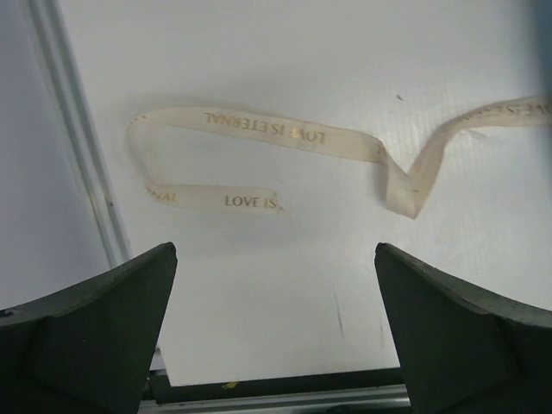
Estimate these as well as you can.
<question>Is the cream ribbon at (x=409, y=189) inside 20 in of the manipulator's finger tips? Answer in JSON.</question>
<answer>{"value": true}</answer>
